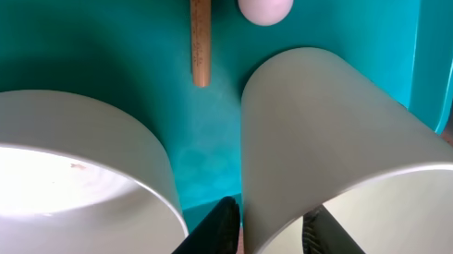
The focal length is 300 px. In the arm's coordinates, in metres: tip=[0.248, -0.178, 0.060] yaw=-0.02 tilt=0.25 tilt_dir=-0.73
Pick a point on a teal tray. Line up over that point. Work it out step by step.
Teal tray: at (82, 26)
Where the gripper would land: (247, 108)
Error right in the picture ≈ -0.060 m
Error up in the picture ≈ 0.042 m
Picture right, in the arm's axes = (cos(yaw), sin(yaw)) = (cos(-0.02), sin(-0.02)) = (1.000, -0.020)
Picture up, in the arm's axes = (-sin(yaw), cos(yaw)) = (0.020, 1.000)
Move = error right × picture right + error up × picture up = -0.060 × (1.000, -0.020) + 0.042 × (0.020, 1.000) = (-0.059, 0.043) m
Goal = tip + move = (0.248, -0.178) + (-0.059, 0.043) = (0.189, -0.135) m
Distance to move = √((-0.059)² + 0.043²) = 0.073 m
Already lined up (within 0.02 m)? 0.073 ≥ 0.02, so no
